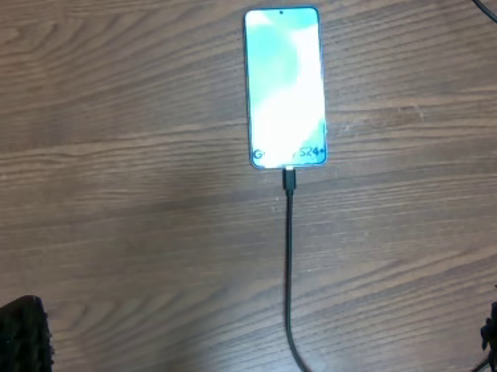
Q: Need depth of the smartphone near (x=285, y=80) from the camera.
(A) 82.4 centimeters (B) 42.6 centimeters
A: (B)
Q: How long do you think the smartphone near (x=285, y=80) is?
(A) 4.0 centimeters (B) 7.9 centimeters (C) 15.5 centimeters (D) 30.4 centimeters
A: (C)
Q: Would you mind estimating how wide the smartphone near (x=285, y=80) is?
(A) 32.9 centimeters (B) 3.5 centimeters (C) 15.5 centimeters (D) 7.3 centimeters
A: (D)
